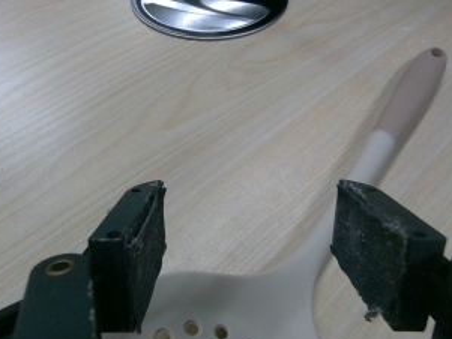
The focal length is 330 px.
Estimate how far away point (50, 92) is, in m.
0.226
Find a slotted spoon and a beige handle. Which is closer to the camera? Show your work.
Slotted spoon: pixel (222, 317), depth ≈ 14.9 cm
Beige handle: pixel (406, 108), depth ≈ 23.7 cm
Depths: 14.9 < 23.7
Answer: slotted spoon
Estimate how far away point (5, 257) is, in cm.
15.8
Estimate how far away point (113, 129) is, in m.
0.210
